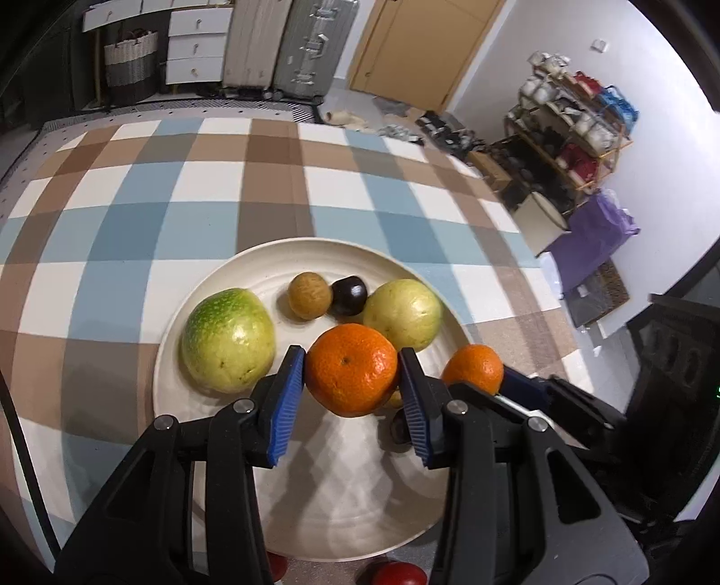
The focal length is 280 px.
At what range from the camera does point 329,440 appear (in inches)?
5.48

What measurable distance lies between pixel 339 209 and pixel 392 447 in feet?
0.674

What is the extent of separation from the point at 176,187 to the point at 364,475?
272 mm

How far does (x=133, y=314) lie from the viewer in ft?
0.456

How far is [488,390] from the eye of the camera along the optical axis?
0.405ft

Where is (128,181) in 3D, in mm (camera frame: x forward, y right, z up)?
(192, -220, 98)

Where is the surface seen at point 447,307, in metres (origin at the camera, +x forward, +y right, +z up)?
(0.189, 0.068, -0.019)

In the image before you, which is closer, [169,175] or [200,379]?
[200,379]

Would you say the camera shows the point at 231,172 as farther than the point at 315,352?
Yes

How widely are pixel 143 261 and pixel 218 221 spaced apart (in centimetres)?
7.0

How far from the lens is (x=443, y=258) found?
265 millimetres

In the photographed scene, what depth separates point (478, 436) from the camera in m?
0.063

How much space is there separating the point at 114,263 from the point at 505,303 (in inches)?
14.12

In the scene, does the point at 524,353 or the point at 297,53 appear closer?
the point at 524,353

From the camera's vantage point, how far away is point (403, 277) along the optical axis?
7.75 inches

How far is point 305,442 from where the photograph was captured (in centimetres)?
13.4

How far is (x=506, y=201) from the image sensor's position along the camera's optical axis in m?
1.346
